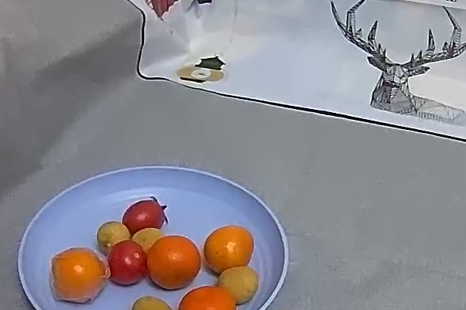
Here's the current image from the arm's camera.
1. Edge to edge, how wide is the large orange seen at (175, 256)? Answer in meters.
0.037
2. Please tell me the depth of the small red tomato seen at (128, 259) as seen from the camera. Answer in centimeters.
39.7
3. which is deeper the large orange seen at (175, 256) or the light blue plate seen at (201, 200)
light blue plate
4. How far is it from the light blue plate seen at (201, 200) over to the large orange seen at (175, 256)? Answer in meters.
0.092
